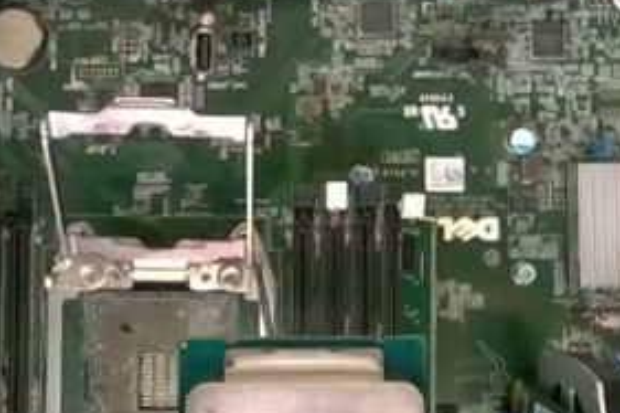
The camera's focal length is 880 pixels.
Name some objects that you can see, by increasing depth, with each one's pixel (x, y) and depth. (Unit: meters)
- black RAM slot: [391, 233]; 0.287 m
- black RAM slot: [301, 288]; 0.288 m
- black RAM slot: [365, 250]; 0.288 m

